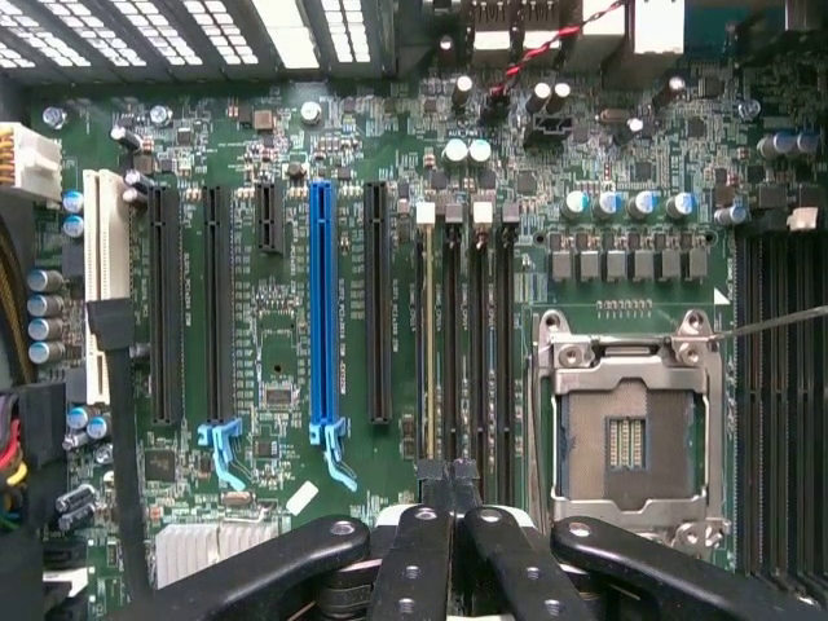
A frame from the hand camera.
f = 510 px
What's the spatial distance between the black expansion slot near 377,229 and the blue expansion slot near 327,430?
About 3.0 in.
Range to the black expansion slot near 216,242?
About 7.6 in.
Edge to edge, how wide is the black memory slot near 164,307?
About 0.5 in.
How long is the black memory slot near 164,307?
About 3.5 in.
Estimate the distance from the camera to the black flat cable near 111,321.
About 7.1 in.
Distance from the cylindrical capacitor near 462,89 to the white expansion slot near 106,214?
About 5.5 in.
